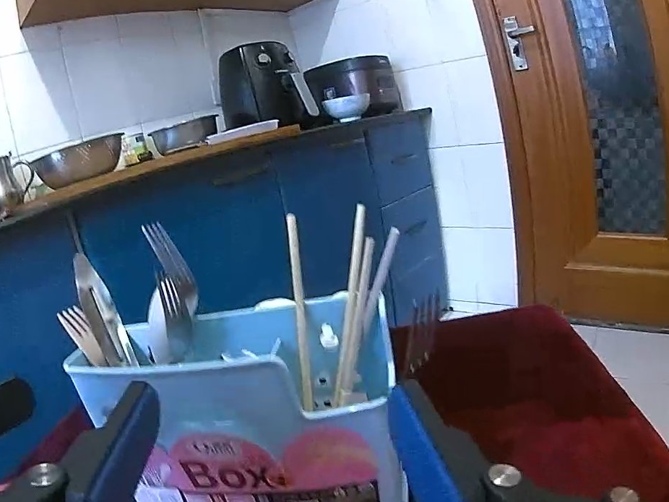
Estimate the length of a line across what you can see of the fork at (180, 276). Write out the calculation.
Real size ~ 6.0 cm
Edges: (151, 224), (197, 306)
Size in the image = sqrt((197 - 151)**2 + (306 - 224)**2) = 94 px
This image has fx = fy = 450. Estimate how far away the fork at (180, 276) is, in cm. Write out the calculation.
Distance from the camera = focal length * real size / size in the image = 450 * 6.0 / 94 = 28.7 cm
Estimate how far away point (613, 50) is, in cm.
89.0
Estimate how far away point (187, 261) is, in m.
0.837
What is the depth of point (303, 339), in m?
0.254
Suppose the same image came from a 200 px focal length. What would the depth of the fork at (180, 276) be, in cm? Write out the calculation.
Distance from the camera = focal length * real size / size in the image = 200 * 6.0 / 94 = 12.8 cm
